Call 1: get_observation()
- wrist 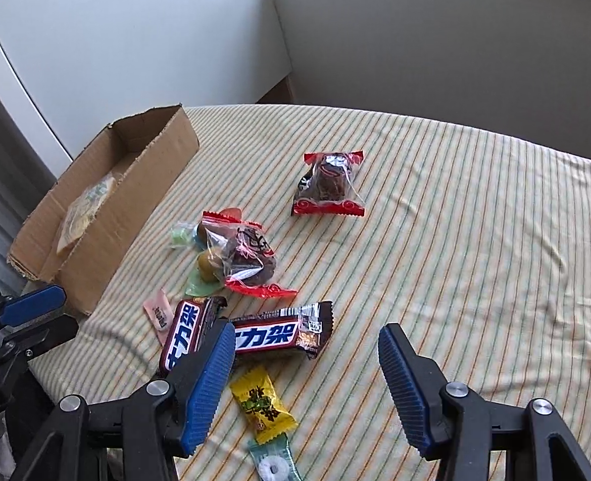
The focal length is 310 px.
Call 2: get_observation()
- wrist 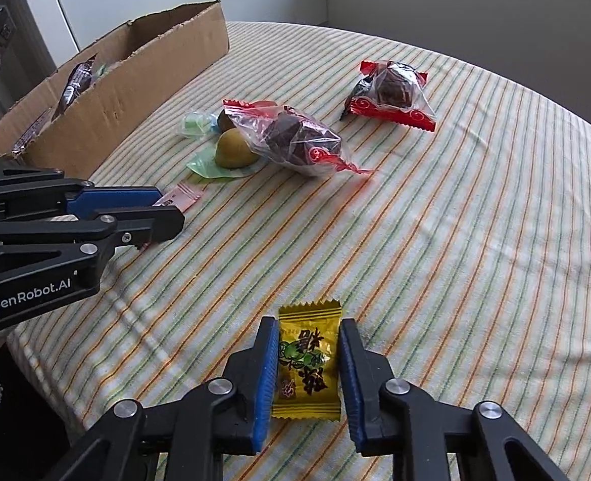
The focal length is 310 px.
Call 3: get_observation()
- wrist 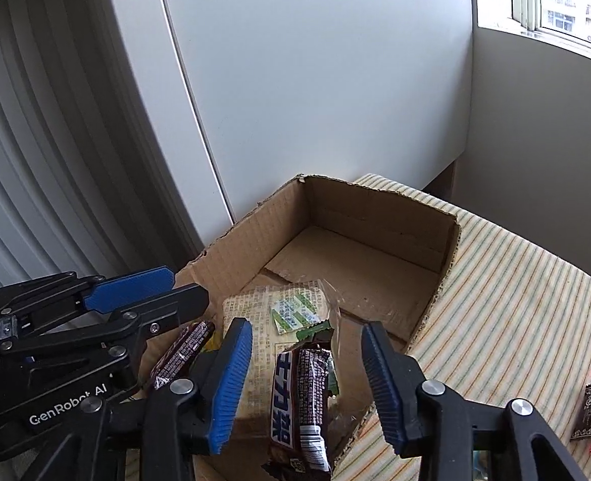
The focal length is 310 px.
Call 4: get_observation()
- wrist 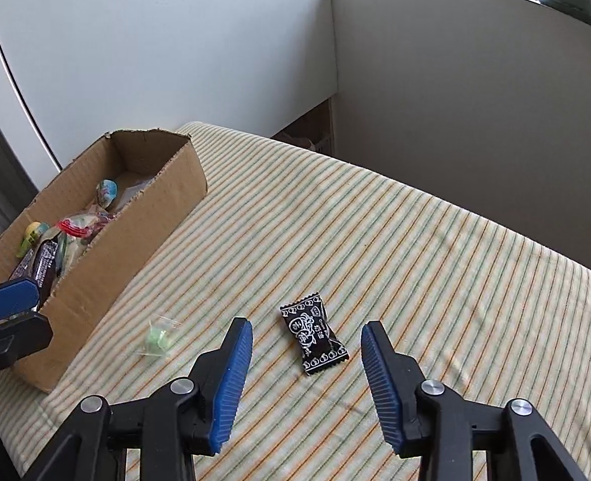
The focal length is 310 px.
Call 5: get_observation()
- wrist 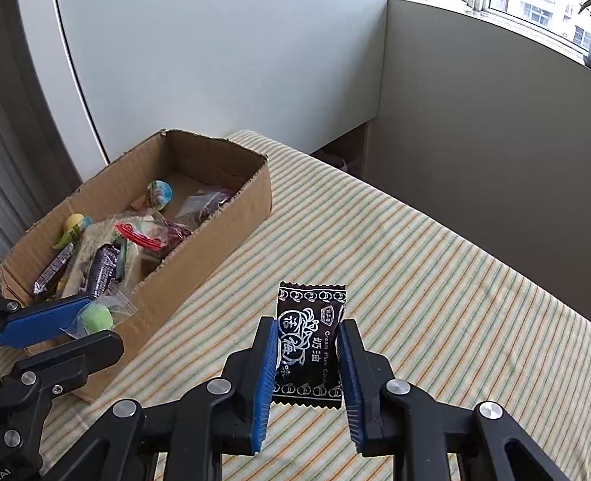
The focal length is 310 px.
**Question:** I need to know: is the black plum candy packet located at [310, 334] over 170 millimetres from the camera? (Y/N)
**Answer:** N

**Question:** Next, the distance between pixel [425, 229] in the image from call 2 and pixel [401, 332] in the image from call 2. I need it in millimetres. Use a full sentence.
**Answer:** The Euclidean distance from pixel [425, 229] in the image from call 2 to pixel [401, 332] in the image from call 2 measures 56 millimetres.

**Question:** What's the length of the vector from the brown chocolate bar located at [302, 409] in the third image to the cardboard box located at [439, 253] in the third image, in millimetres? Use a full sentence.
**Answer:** Taking depth into account, the brown chocolate bar located at [302, 409] in the third image and the cardboard box located at [439, 253] in the third image are 183 millimetres apart.

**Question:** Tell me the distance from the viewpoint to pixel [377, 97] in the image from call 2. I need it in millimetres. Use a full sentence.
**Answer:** The distance from the camera to pixel [377, 97] in the image from call 2 comes out to 183 millimetres.

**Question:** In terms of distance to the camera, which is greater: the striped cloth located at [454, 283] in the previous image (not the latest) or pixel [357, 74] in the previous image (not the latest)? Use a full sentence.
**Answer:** Of the striped cloth located at [454, 283] in the previous image (not the latest) and pixel [357, 74] in the previous image (not the latest), the camera is farther from pixel [357, 74] in the previous image (not the latest).

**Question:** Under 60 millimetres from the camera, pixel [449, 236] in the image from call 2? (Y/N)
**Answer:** N

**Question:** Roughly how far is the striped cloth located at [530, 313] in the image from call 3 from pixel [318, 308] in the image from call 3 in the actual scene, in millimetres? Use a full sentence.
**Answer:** The distance separating the striped cloth located at [530, 313] in the image from call 3 and pixel [318, 308] in the image from call 3 is roughly 189 millimetres.

